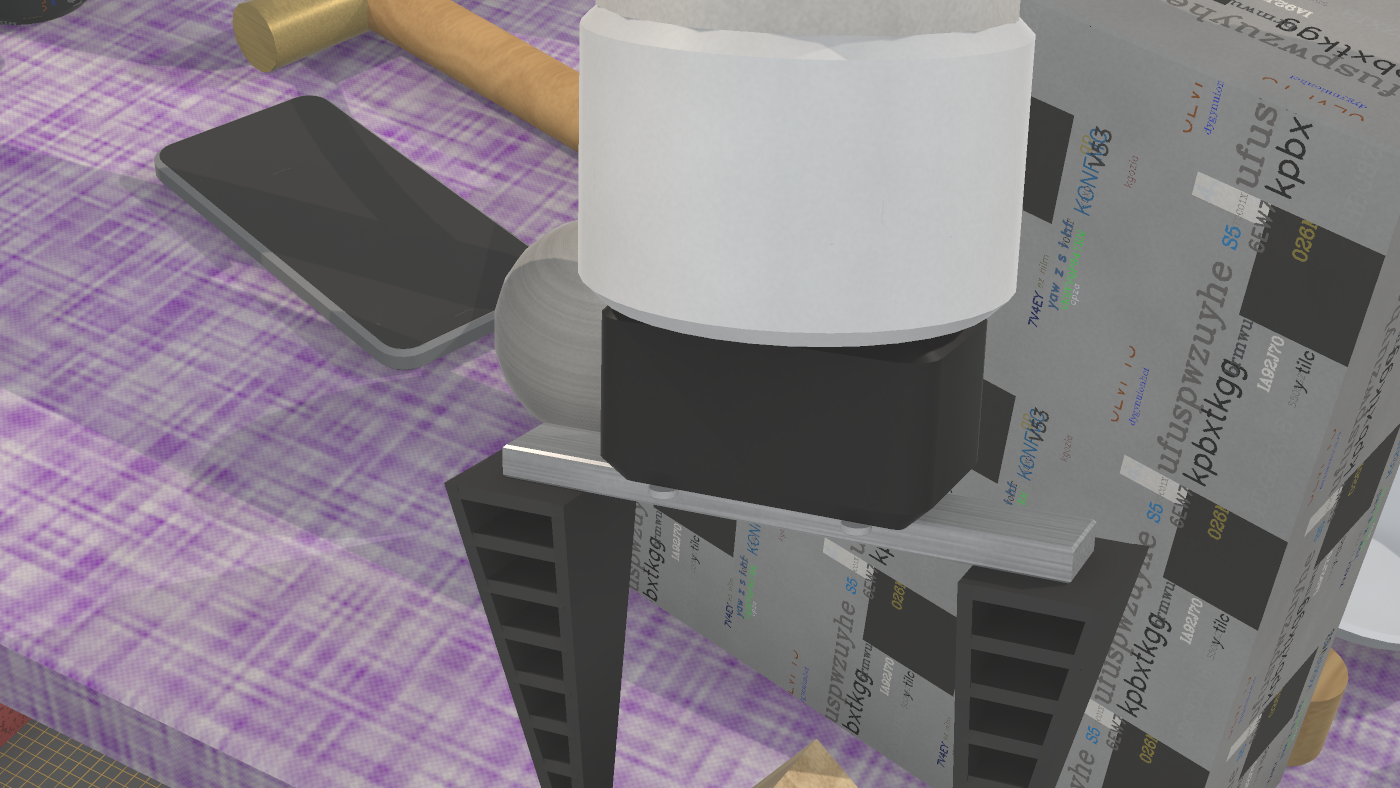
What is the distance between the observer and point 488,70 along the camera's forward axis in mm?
729

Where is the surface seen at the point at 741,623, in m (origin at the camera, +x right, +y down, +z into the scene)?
(0.011, 0.060, 0.528)

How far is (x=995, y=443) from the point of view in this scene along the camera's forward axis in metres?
0.435

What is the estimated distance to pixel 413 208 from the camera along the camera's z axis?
0.677 meters

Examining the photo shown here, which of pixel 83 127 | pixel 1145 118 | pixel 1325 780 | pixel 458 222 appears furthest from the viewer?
pixel 83 127

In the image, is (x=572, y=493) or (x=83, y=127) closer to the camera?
(x=572, y=493)

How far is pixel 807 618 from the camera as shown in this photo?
508mm

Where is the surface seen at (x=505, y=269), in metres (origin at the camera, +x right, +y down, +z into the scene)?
(-0.063, -0.040, 0.653)

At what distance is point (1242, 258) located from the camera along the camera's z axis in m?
0.371

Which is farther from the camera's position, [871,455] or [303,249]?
[303,249]

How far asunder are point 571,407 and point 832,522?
24.7cm

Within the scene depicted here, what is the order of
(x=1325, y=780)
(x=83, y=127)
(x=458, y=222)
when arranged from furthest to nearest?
1. (x=83, y=127)
2. (x=458, y=222)
3. (x=1325, y=780)

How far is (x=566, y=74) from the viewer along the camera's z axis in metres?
0.717

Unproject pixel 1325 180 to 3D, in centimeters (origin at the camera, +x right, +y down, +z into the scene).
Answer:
(11.0, -3.7, 35.2)

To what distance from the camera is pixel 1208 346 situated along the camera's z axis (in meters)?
0.385

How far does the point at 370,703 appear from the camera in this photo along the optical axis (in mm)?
518

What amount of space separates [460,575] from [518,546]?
0.694ft

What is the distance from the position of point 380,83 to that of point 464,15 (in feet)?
0.135

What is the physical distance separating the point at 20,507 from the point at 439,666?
134 millimetres

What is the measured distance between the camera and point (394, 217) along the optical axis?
2.205 feet

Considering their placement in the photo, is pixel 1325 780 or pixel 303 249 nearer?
pixel 1325 780

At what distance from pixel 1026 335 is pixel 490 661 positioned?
18.9 cm

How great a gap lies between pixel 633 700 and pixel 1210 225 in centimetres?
21.9
